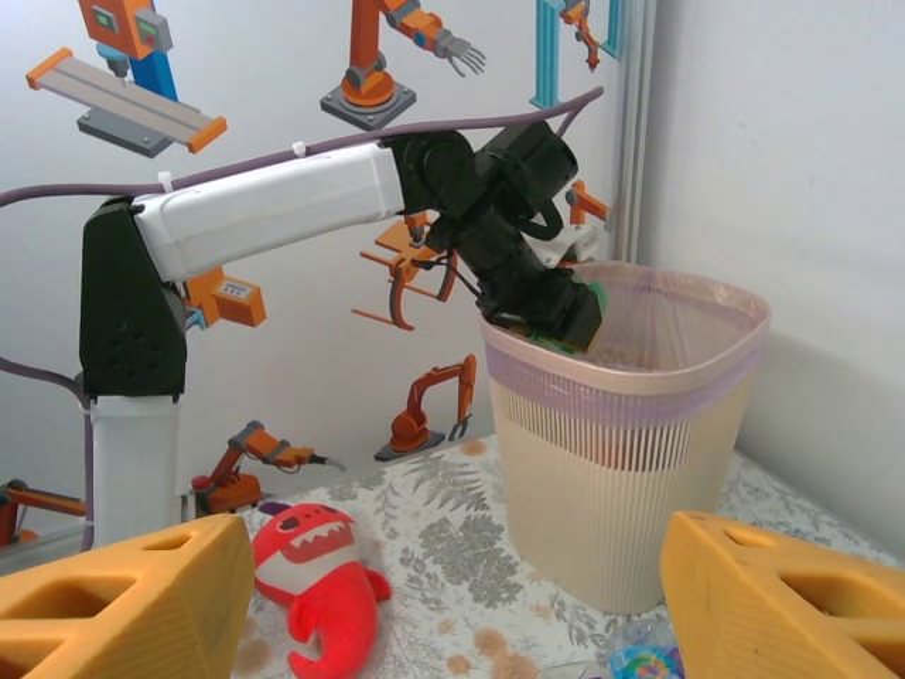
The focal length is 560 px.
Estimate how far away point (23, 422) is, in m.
0.681
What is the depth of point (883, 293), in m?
0.629
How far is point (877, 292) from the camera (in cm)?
63.4
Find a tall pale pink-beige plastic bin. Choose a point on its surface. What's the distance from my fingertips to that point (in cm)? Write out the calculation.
Where the fingertips would meet: pixel (457, 541), depth ≈ 9.4 cm
Tall pale pink-beige plastic bin: pixel (617, 437), depth ≈ 47.2 cm
Ahead = object depth - fingertip depth = 47.2 - 9.4 = 37.8 cm
Right of the fingertips ≈ 13.8 cm
Down from the fingertips ≈ 5.0 cm
Straight-line distance = √(ahead² + right² + down²) = √(37.8² + 13.8² + 5.0²) = 40.5 cm
